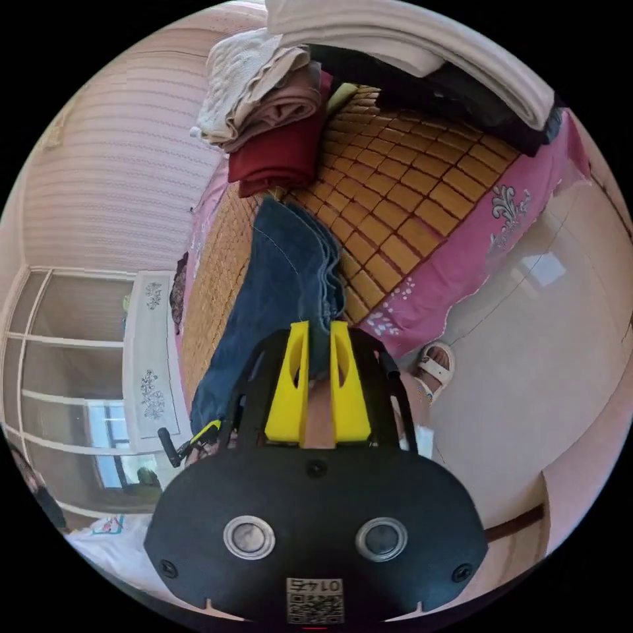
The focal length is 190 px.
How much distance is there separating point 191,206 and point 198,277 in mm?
1320

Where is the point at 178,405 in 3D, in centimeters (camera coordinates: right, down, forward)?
(-118.3, 69.3, 121.9)

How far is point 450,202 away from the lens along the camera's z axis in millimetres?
124

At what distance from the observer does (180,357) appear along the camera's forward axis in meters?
1.327

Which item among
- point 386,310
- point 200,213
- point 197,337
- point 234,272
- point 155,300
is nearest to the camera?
point 386,310

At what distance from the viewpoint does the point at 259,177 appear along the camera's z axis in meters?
0.244

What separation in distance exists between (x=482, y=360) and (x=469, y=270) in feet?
1.643

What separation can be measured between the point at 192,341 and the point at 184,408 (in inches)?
32.41

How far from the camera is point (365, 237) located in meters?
0.193

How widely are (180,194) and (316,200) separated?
204.7cm

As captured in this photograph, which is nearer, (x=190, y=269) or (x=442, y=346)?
(x=442, y=346)

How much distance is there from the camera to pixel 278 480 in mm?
41

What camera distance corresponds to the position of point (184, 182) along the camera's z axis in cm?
121.7

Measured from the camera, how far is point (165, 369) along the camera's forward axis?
4.292ft

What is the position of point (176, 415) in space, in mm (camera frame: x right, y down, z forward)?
(-1173, 765, 1158)

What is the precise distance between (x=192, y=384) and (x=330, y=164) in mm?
1240

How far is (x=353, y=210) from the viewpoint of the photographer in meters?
0.203

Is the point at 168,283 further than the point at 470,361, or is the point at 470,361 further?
the point at 168,283

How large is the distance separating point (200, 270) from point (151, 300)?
1.377 m

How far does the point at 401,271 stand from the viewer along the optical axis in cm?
16.7

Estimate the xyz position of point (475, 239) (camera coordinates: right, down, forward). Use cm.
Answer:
(15.6, -8.3, 13.2)

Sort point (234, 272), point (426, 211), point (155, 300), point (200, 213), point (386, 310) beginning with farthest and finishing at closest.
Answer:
point (155, 300), point (200, 213), point (234, 272), point (386, 310), point (426, 211)
